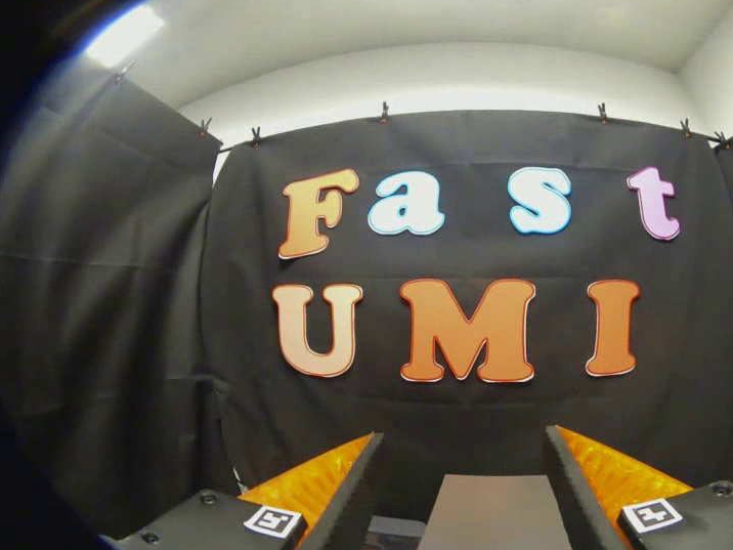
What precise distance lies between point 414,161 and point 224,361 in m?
1.033

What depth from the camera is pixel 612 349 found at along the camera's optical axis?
70.1 centimetres

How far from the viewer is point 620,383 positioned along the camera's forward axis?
667mm

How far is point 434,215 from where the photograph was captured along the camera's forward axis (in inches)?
39.78

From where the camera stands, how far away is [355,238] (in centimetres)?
108.2

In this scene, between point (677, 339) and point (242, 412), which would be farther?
point (242, 412)

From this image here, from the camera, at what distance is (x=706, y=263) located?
64.2 centimetres

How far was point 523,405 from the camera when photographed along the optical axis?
2.470ft

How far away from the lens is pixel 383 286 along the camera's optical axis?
0.986 meters

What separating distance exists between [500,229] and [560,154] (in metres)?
0.409

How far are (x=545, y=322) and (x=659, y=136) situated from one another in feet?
3.262

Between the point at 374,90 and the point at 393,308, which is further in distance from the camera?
the point at 374,90

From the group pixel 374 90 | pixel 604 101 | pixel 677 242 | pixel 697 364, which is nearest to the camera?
pixel 697 364

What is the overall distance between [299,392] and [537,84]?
1657mm

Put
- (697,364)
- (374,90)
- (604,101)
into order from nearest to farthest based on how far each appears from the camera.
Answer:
(697,364) < (604,101) < (374,90)

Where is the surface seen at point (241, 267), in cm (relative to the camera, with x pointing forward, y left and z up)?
(120.5, 47.7, 3.8)

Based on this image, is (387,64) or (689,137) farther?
(387,64)

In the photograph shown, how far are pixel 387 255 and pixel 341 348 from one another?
34.6 centimetres

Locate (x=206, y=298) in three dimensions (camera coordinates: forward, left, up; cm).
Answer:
(116.1, 61.3, -8.3)

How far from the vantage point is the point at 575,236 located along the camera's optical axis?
2.715ft

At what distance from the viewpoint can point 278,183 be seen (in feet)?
4.231

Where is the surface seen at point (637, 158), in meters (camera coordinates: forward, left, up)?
(0.827, -0.893, 0.514)

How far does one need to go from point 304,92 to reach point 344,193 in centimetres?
83.8
